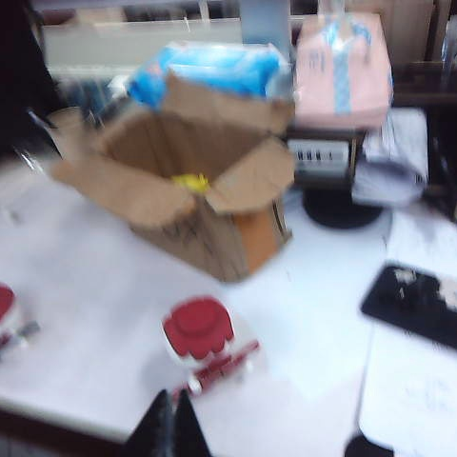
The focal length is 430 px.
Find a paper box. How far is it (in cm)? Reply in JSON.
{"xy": [225, 230], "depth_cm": 44.3}
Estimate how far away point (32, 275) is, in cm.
55.6
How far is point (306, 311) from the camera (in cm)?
45.9
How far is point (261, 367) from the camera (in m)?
0.416
